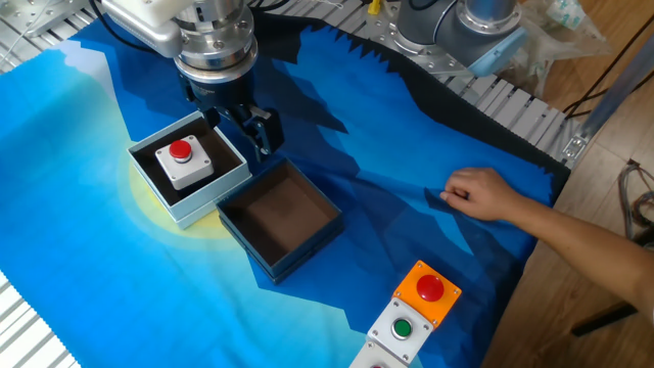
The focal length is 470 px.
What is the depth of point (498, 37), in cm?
82.9
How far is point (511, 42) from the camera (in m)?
0.84
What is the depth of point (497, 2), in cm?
77.0
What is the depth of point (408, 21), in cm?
96.2
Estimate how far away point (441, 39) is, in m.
0.91
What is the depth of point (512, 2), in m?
0.77
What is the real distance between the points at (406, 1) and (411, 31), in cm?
6.1
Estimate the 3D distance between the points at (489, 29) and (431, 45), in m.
0.18
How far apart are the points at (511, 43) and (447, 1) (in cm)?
14.8
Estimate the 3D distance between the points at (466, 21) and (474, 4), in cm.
4.0
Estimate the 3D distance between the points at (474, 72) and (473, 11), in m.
0.12
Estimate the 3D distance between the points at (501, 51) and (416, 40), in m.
0.20
